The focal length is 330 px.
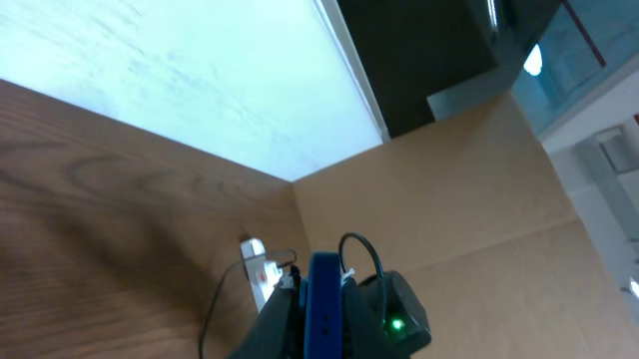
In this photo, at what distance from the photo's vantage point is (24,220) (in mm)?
336

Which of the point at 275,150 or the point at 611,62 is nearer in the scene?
the point at 275,150

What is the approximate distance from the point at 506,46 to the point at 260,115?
0.712 meters

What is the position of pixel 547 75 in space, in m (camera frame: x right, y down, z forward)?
(2.138, -0.997, 3.043)

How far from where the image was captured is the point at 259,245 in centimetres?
73.1

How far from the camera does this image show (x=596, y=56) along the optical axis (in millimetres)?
2492

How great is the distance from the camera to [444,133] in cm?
100.0

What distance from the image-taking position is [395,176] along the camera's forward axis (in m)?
1.031

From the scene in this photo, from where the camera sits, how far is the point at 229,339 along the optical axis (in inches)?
22.28

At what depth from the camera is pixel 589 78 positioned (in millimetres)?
2584

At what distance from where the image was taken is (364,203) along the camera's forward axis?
1052 millimetres

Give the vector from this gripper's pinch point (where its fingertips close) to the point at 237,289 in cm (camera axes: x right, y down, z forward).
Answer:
(-16.8, 18.4, 54.7)

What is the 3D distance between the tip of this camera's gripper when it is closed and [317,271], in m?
0.017

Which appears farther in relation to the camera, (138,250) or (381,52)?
(381,52)

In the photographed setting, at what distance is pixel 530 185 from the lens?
0.897 m

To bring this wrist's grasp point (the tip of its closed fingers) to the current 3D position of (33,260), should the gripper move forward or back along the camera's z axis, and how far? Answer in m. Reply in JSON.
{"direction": "forward", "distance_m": 0.235}

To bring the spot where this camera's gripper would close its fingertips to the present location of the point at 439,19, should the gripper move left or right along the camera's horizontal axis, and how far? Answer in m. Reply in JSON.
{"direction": "right", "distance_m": 0.252}

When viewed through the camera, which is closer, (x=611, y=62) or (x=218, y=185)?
(x=218, y=185)

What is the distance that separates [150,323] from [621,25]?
3456mm

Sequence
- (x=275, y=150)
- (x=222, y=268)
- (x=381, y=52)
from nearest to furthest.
(x=222, y=268), (x=381, y=52), (x=275, y=150)

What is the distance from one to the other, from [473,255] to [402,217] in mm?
223

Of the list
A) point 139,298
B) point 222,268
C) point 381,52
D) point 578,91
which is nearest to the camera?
point 139,298

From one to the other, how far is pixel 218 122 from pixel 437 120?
2.269 ft

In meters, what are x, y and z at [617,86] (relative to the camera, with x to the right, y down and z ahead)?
(2.064, -0.658, 2.243)

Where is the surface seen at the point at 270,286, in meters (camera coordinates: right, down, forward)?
(-0.111, 0.227, 0.691)

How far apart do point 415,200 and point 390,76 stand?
0.387 metres

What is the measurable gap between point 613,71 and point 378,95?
248.1 centimetres
